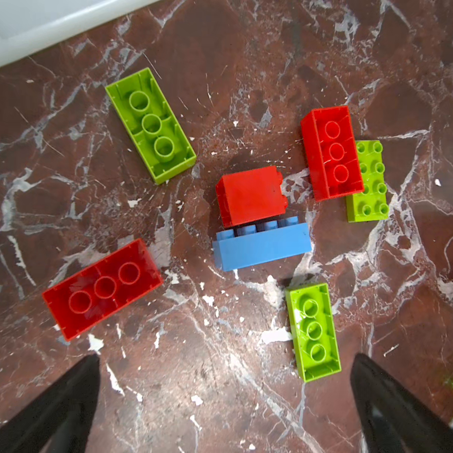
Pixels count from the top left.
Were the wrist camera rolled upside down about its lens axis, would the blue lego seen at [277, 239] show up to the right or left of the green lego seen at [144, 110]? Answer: left
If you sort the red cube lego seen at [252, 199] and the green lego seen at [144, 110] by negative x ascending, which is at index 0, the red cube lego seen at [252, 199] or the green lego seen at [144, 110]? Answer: the red cube lego
